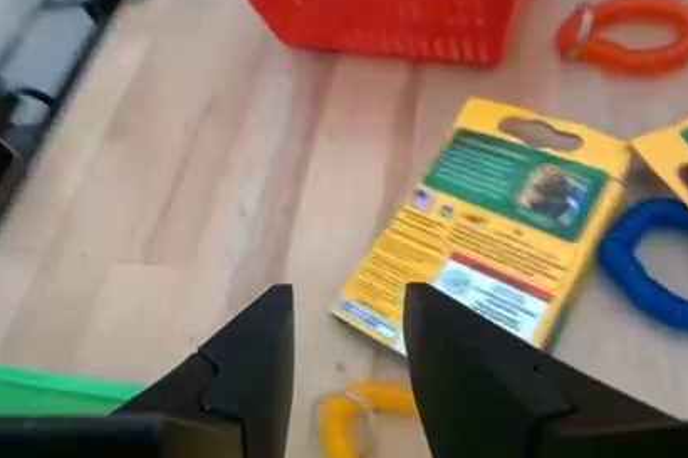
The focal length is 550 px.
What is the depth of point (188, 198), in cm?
27.8
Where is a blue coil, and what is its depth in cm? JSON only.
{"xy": [678, 270], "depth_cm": 18.5}
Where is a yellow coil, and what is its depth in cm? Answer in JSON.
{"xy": [346, 421], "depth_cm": 19.0}
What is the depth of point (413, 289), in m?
0.10
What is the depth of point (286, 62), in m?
0.31
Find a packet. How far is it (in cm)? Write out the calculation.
Position in the image: (484, 244)
Edges: (411, 195), (578, 282)
Span in the image = sqrt((578 - 411)^2 + (282 - 195)^2) = 188 px
Physical span: about 6.8 cm
Distance = focal length * physical span / span in the image = 550 * 6.8 / 188 = 19.9 cm
